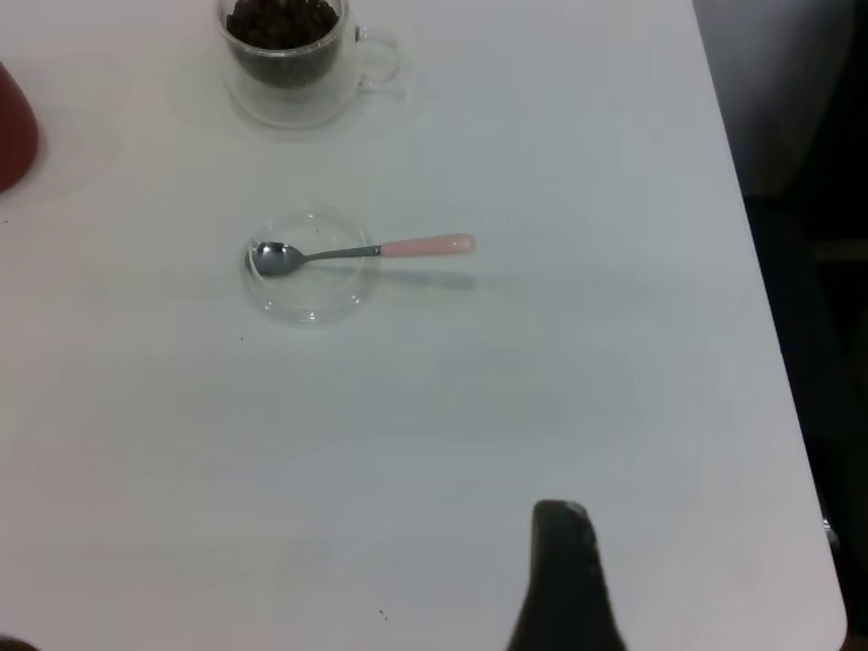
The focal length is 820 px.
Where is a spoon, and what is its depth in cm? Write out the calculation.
Location: (275, 258)
Edges: (247, 260), (471, 251)
Size in the image = √((471 - 247)² + (260 - 251)²) = 224 px
Physical size ≈ 14.3 cm
Distance = focal length · physical size / size in the image = 820 · 14.3 / 224 = 52.3 cm
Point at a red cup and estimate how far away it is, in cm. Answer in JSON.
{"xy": [19, 134], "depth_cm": 54.4}
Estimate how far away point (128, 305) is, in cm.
51.2
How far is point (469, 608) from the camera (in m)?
0.44
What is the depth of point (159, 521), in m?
0.45
